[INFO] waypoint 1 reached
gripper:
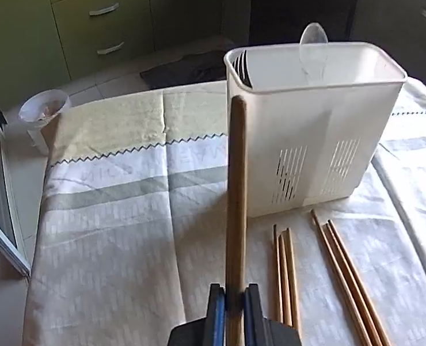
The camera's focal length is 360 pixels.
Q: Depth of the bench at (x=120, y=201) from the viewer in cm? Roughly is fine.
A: Roughly 37 centimetres.
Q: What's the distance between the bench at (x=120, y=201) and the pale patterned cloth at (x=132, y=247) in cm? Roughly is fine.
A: Looks like 6 centimetres.
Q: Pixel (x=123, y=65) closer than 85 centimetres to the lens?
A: no
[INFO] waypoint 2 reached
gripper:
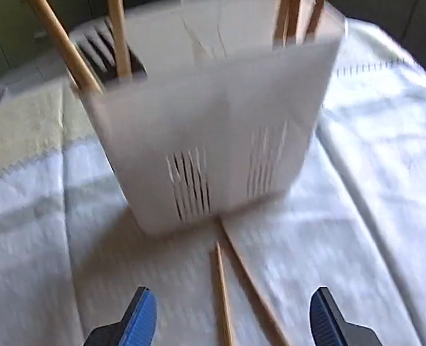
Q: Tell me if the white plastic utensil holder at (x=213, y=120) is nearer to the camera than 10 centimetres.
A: no
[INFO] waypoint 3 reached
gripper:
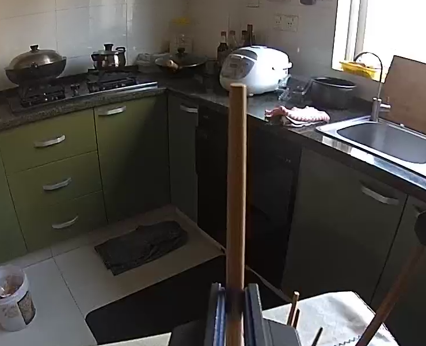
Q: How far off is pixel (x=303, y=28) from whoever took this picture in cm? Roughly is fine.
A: About 164 centimetres.
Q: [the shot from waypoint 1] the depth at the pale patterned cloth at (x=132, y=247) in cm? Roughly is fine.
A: The camera is 33 centimetres from the pale patterned cloth at (x=132, y=247).
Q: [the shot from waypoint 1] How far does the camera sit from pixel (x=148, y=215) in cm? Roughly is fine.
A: 36 centimetres, roughly.
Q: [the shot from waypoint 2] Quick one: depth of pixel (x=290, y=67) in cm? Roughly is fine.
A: About 17 centimetres from the camera.
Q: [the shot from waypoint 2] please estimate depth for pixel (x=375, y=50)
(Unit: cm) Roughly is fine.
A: About 42 centimetres.
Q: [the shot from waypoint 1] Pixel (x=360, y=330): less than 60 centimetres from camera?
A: yes
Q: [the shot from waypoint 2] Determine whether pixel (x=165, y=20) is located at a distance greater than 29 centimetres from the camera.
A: no
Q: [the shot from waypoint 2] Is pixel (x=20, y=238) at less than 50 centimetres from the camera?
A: yes
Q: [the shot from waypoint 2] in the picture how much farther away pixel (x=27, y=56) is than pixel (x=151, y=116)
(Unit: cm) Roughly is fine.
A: 131 centimetres more distance.
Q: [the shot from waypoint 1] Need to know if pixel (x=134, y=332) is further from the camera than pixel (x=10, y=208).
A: no
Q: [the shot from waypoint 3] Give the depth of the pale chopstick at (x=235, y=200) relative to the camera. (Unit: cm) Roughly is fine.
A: That's 12 centimetres.
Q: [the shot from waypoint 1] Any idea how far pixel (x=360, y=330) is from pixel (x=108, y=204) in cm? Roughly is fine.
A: My estimate is 28 centimetres.
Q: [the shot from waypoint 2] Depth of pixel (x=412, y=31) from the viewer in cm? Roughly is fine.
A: The depth is 77 centimetres.
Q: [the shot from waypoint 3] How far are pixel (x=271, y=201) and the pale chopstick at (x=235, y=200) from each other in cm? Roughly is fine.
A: Around 123 centimetres, point to point.
